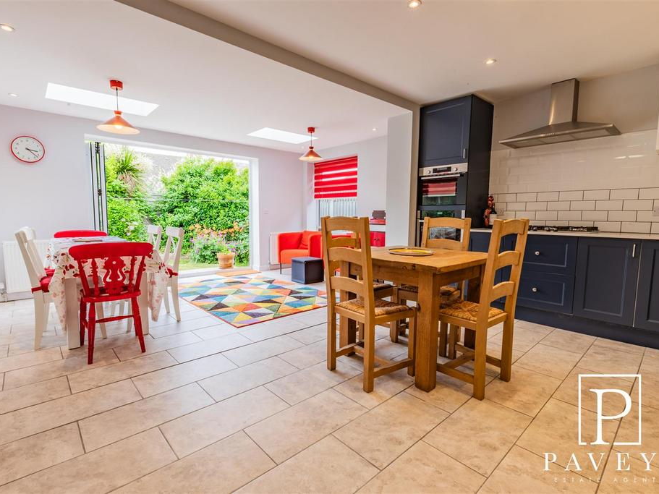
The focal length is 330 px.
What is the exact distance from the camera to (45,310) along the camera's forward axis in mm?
2700

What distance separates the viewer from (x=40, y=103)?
3.92m

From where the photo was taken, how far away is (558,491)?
133 centimetres

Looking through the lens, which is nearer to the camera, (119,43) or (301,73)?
(119,43)

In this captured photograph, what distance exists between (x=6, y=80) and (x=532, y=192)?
5841 mm

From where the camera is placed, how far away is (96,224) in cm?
484

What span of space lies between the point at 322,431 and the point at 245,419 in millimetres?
424

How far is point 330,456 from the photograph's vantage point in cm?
149

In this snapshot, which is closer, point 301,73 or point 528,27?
point 528,27

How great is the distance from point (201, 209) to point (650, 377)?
738 centimetres

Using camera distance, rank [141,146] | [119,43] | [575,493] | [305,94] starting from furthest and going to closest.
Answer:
[141,146] > [305,94] > [119,43] > [575,493]

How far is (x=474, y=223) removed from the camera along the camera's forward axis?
4.21 meters

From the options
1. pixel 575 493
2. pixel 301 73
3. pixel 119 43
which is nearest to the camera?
pixel 575 493

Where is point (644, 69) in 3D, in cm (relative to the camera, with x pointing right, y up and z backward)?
(307, 173, -330)

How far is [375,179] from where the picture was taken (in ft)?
19.9

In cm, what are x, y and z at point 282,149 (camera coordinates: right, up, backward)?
(-99, 202, -679)

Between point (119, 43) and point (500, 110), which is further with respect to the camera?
point (500, 110)

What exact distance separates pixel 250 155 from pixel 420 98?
352 centimetres

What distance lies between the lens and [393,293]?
104 inches

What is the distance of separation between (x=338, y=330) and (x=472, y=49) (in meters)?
2.79

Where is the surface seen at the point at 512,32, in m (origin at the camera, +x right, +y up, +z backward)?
(1.44, 1.70, -2.65)

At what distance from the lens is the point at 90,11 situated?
2159mm

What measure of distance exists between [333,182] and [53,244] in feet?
16.0
